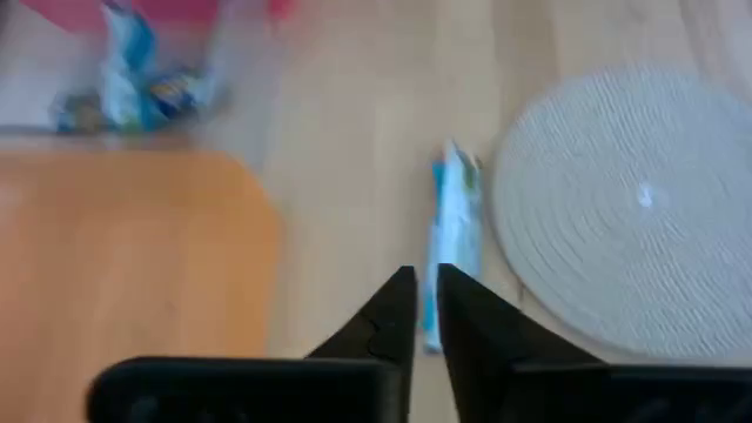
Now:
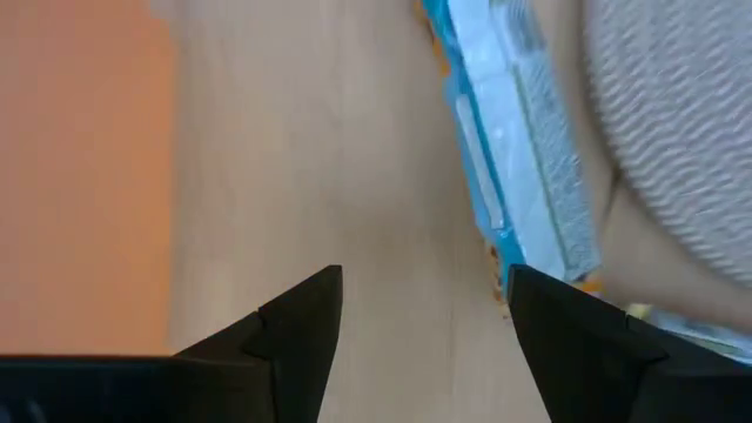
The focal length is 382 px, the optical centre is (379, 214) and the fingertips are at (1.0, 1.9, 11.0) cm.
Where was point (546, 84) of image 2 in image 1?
[474, 234]
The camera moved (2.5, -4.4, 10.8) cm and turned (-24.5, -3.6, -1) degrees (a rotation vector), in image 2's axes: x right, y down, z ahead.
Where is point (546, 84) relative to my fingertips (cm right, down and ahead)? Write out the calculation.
Match in image 1: (474, 234)
Lens distortion: small
With the camera's turn undone = (474, 234) rotated by (24.5, 3.6, 1) degrees = (509, 64)
Shift in x = 509 − 546 = -37 px
Pixels from centre = 509 − 379 = 130 px
Depth = (focal length × move right − pixels from centre × move ahead) ÷ shift = (382 × 2.5 − 130 × 10.8) ÷ (-37) = (955 − 1404) ÷ (-37) = -449 ÷ (-37) = 12.1 cm
Right of the camera = (x − centre x) × depth ÷ focal length = (546 − 379) × 12.1 ÷ 382 = 5.3 cm
Down from the camera = (y − centre y) × depth ÷ focal length = (84 − 214) × 12.1 ÷ 382 = -4.1 cm
Offset = (right, down, depth) − fingertips = (5.3, -4.1, 12.1) − (1.0, 1.9, 11.0) = (4.3, -6.0, 1.1) cm
Would closing now pinch that exact spot? no
